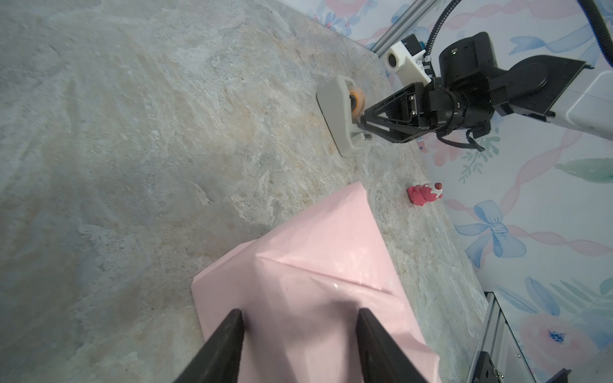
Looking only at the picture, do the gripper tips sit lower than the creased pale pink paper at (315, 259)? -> yes
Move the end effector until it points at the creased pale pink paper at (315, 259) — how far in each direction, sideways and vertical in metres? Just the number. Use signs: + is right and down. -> (0.007, -0.021)
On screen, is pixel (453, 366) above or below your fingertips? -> below
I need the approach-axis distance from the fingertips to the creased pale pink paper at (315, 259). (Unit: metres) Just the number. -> 0.013
